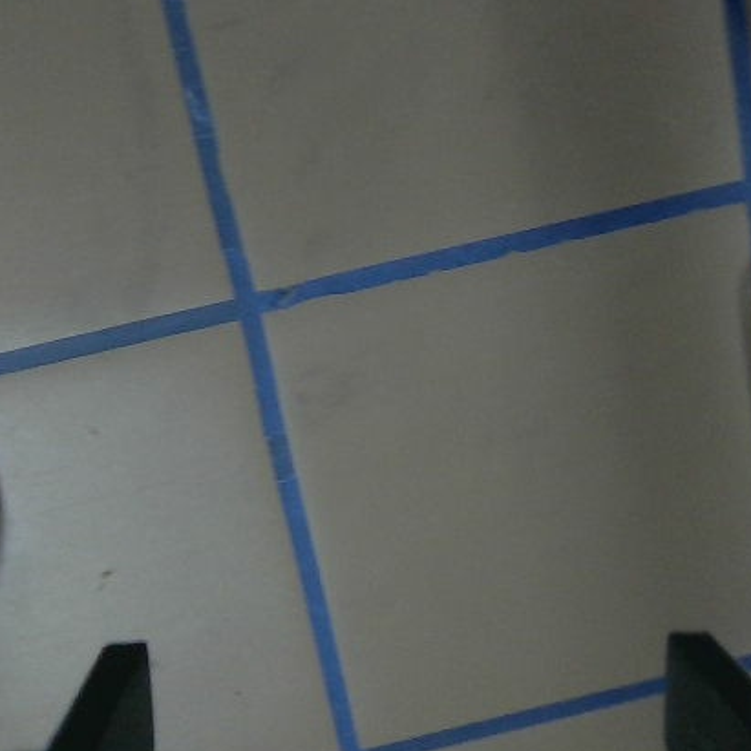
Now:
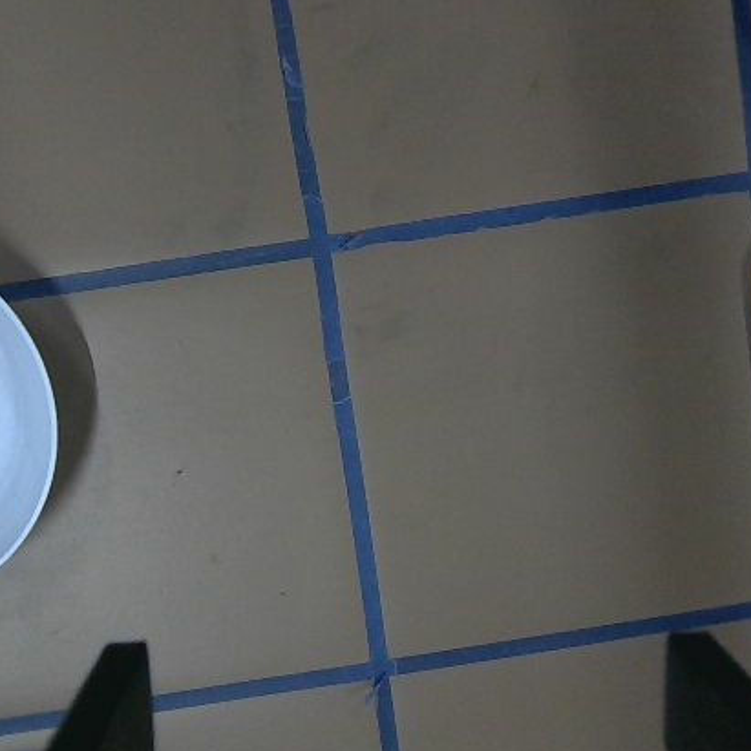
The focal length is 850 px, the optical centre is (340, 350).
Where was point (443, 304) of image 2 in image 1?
[396, 361]
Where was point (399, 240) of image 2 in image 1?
[339, 292]
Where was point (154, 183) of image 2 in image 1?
[41, 248]
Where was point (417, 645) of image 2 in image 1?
[394, 733]
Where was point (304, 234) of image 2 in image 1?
[227, 295]
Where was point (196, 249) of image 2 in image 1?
[100, 322]
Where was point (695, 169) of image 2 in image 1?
[681, 182]
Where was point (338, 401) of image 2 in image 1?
[284, 480]
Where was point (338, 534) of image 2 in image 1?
[297, 625]
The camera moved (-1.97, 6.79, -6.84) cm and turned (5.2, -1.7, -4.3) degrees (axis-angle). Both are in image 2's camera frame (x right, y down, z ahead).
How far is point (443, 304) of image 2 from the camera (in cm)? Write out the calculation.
Same point in image 1: (396, 361)
Lens distortion: small
Corrected for the turn = (396, 361) rotated by (-5.2, 1.7, 4.3) degrees = (418, 444)
Disparity in y = 444 - 304 = 140 px
Pixels from centre = 444 - 350 = 94 px
Depth = (focal length · move down - pixels from centre · move ahead) / disparity = (850 · 6.79 - 94 · (-6.84)) / 140 = (5771.5 - (-642.96)) / 140 = 6414.46 / 140 = 45.8 cm
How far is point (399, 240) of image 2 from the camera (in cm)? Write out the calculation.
Same point in image 1: (339, 292)
Lens distortion: small
Corrected for the turn = (339, 292) rotated by (-5.2, 1.7, 4.3) degrees = (366, 370)
Disparity in y = 370 - 240 = 130 px
Pixels from centre = 370 - 350 = 20 px
Depth = (focal length · move down - pixels from centre · move ahead) / disparity = (850 · 6.79 - 20 · (-6.84)) / 130 = (5771.5 - (-136.8)) / 130 = 5908.3 / 130 = 45.4 cm
